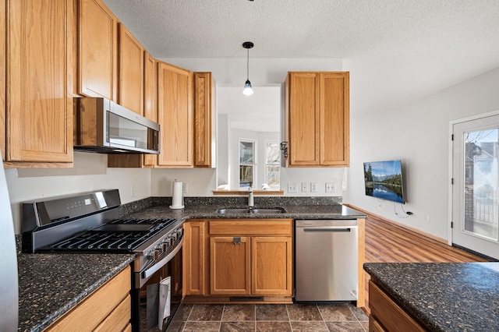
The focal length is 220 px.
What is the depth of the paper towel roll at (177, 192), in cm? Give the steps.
Edges: (176, 179), (176, 209)
Physical span: about 33.1 cm
Span in the image = 209 - 179 = 30 px
Distance = focal length * physical span / span in the image = 220 * 33.1 / 30 = 242.7 cm
